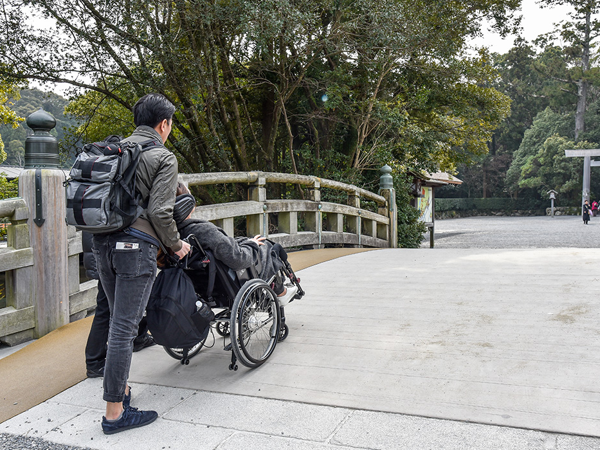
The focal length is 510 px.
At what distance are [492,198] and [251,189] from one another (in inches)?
1665

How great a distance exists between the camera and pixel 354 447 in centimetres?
219

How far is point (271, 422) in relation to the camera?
2.47 meters

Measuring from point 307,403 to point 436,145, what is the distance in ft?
37.8

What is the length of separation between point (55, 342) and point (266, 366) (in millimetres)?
1600

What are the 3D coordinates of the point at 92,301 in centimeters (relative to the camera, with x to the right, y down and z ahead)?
(-177, 66, 433)

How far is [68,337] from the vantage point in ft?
12.2

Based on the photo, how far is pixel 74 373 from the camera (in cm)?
316

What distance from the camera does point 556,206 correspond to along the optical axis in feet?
141

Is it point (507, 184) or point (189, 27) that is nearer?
point (189, 27)

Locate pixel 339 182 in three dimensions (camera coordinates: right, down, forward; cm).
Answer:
(71, -76, 917)

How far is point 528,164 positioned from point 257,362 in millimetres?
43079

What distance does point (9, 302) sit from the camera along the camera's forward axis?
369 cm

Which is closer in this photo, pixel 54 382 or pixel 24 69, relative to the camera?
pixel 54 382

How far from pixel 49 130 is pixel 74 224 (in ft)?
6.77

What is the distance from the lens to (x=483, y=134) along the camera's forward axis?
14887 mm

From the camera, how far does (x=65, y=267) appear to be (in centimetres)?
393

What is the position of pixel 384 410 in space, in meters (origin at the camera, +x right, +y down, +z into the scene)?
(0.42, 0.93, 2.53)

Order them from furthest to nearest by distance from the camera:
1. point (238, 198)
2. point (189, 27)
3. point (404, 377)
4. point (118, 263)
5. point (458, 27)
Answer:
1. point (458, 27)
2. point (238, 198)
3. point (189, 27)
4. point (404, 377)
5. point (118, 263)

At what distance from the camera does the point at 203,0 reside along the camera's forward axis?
7.63 meters

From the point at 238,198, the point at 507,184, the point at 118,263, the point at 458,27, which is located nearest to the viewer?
the point at 118,263

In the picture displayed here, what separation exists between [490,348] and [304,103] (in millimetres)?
8796
